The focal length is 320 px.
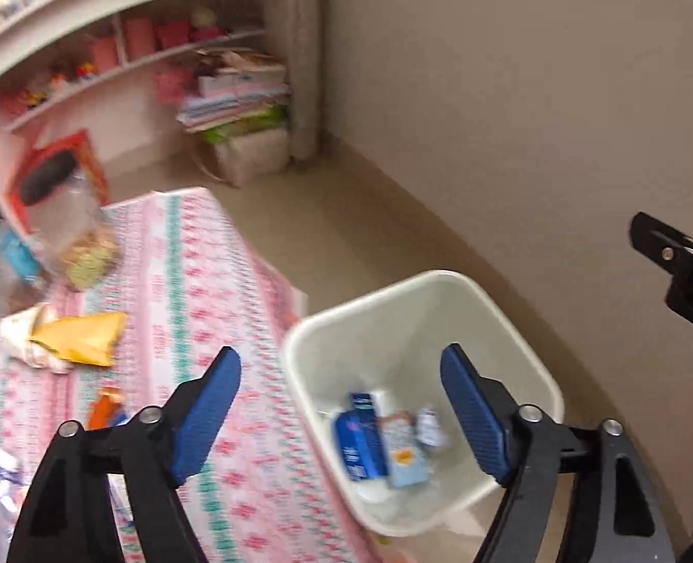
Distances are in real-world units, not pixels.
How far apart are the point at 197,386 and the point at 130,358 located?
0.265 m

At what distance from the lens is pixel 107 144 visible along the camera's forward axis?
881 mm

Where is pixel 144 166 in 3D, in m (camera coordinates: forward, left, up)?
(1.027, 0.824, 0.460)

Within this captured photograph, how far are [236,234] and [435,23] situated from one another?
547 millimetres

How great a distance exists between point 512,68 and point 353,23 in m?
0.494

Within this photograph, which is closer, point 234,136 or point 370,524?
point 370,524

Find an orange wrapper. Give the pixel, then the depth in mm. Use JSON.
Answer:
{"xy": [104, 407], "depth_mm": 203}

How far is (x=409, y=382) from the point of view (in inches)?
19.61

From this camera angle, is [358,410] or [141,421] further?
[358,410]

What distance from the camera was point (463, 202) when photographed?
0.610 meters

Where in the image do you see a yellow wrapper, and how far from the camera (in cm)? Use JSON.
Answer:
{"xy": [81, 341], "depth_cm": 24.6}

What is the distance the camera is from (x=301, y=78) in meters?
0.744

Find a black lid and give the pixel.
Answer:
[50,176]

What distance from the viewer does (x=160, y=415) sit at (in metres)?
0.066

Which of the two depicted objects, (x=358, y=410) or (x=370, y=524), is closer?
(x=370, y=524)

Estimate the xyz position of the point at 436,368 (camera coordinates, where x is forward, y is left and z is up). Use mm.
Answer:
(432, -130, -126)

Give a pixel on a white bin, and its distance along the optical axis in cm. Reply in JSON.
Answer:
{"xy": [483, 349], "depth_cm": 33.5}

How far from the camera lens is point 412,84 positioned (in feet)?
1.910

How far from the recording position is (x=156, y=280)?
327 millimetres

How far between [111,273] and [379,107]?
2.293ft

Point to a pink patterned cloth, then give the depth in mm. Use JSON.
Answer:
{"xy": [204, 300], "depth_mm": 318}

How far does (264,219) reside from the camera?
813mm

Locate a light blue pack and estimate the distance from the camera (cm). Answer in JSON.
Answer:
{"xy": [404, 453], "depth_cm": 41.4}
